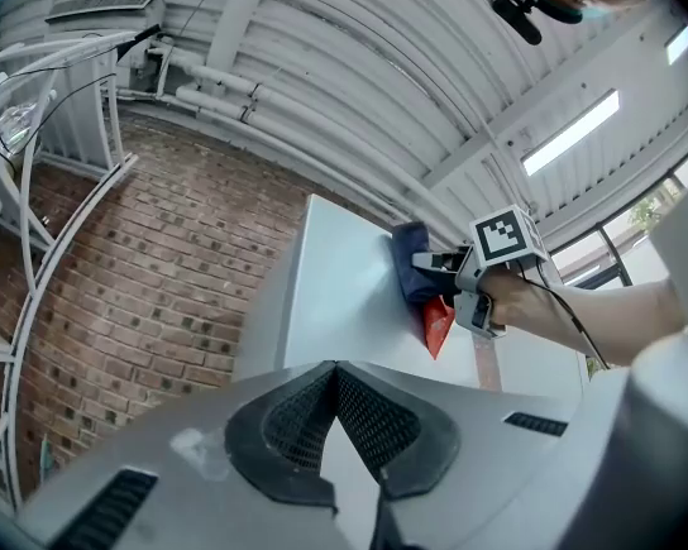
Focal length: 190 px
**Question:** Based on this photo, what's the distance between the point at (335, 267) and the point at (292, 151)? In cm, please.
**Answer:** 115.7cm.

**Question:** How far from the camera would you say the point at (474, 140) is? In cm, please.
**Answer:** 122.1cm.

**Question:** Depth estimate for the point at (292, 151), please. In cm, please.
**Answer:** 106.1cm.

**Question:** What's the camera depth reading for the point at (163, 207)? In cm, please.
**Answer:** 64.5cm.

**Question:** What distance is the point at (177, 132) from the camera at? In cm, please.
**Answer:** 79.9cm.

